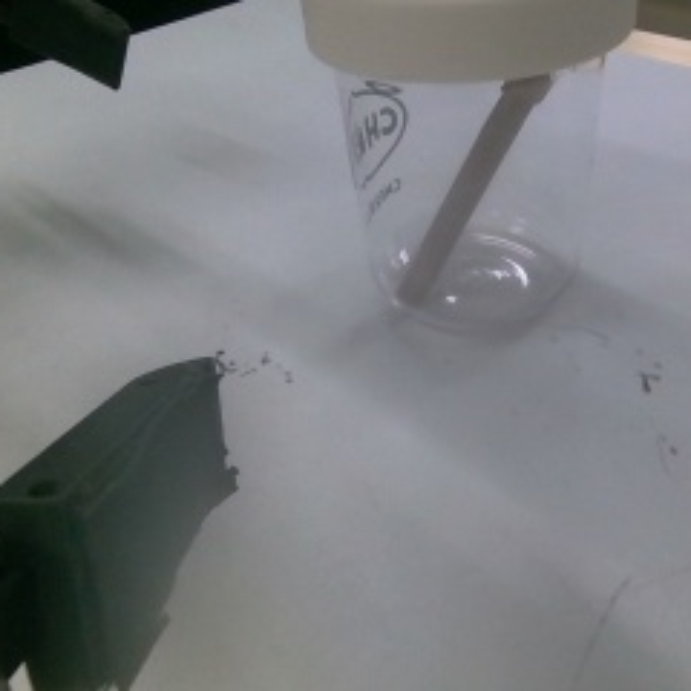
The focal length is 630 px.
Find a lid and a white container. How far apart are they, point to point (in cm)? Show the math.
Lid: pixel (387, 38), depth ≈ 13.0 cm
White container: pixel (467, 73), depth ≈ 13.1 cm
Difference across the image ≈ 1.8 cm
Depth difference = 13.1 - 13.0 = 0.1 cm
Straight-line distance = sqrt(difference across the image^2 + depth difference^2) = sqrt(1.8^2 + 0.1^2) = 1.8 cm
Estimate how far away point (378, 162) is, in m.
0.170
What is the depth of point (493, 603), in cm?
13.9
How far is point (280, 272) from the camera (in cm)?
23.5
